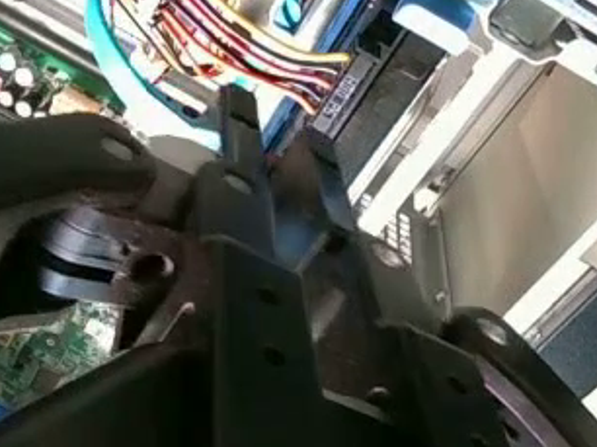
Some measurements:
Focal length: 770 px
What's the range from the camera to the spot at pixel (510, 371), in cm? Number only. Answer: 11.7
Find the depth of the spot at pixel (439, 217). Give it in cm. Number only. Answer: 35.8
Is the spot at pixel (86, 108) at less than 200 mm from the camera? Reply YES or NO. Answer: NO
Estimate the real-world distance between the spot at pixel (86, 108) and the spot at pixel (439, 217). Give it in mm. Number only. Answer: 167
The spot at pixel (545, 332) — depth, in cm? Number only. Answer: 19.2
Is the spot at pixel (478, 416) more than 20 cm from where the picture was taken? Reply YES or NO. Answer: NO
